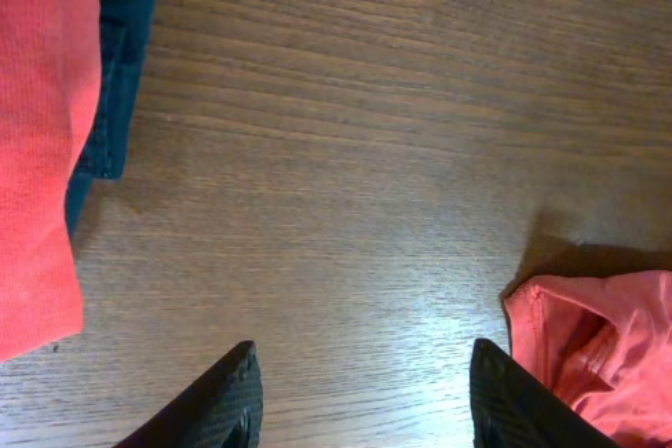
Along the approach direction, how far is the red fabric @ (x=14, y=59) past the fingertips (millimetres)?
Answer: 20 mm
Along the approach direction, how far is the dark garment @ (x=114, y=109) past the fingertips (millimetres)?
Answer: 71 mm
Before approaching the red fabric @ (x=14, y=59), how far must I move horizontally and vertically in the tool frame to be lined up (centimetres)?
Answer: 6.9 cm to the left and 6.0 cm up
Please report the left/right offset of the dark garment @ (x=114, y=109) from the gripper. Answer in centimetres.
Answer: 8.1 cm to the left
